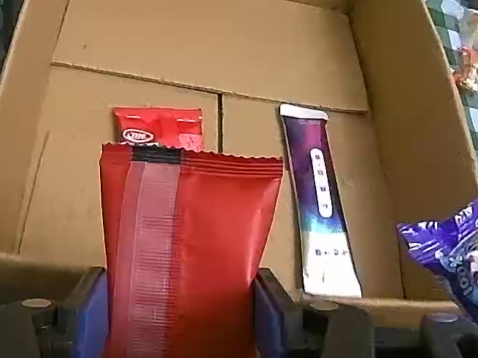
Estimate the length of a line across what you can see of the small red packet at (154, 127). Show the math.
Physical size: about 6.4 cm
Opposite edges: (114, 126), (203, 130)
Size in pixels = sqrt((203 - 114)^2 + (130 - 126)^2) = 89 px
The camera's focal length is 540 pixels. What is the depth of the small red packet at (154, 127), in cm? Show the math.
Depth = focal length * physical size / size in pixels = 540 * 6.4 / 89 = 38.8 cm
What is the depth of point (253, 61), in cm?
44.7
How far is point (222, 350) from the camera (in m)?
0.139
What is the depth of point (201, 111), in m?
0.401
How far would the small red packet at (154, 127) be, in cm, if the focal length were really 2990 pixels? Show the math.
Depth = focal length * physical size / size in pixels = 2990 * 6.4 / 89 = 215.0 cm
